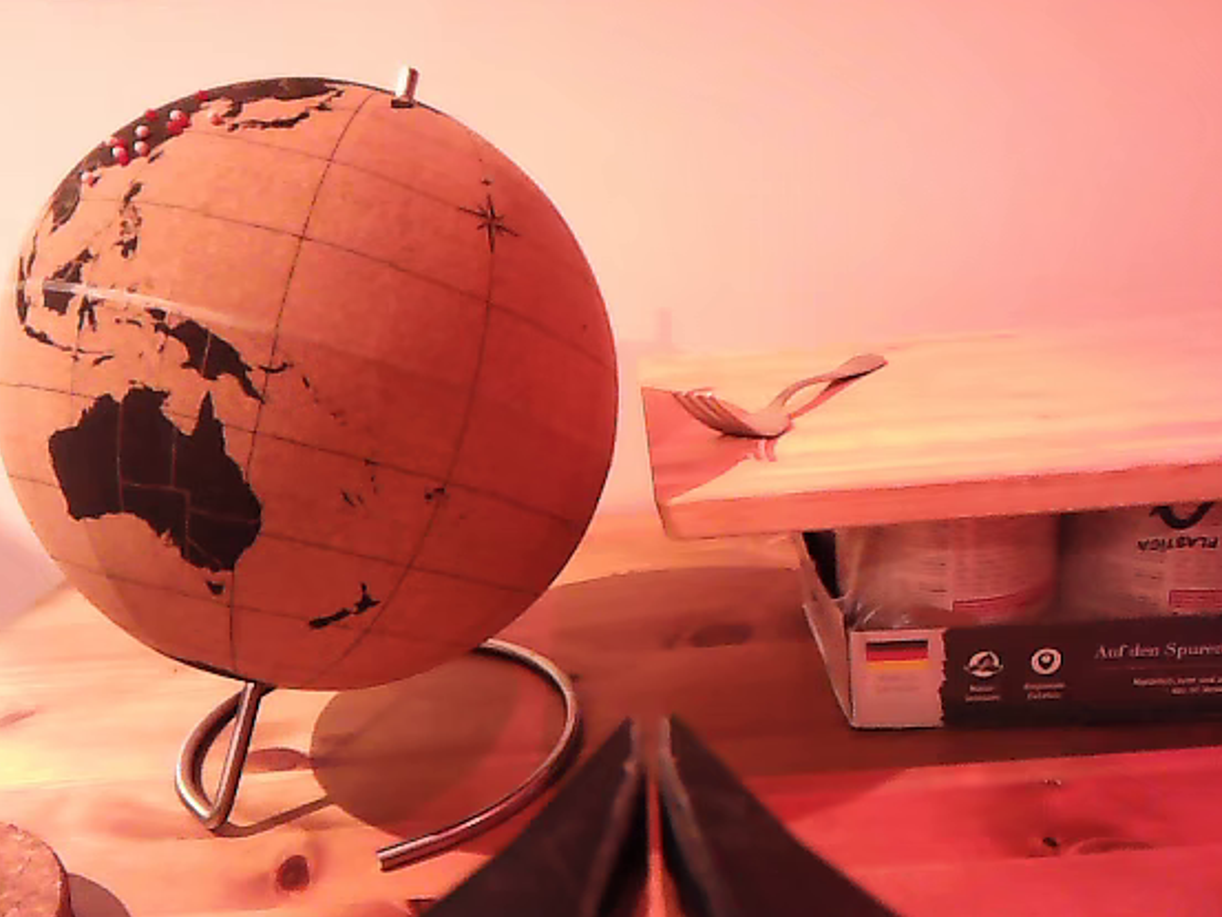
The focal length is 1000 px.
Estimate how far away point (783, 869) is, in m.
0.09
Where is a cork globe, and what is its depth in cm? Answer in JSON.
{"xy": [301, 378], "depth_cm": 32.5}
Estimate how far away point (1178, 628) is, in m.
0.44
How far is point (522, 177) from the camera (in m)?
0.38
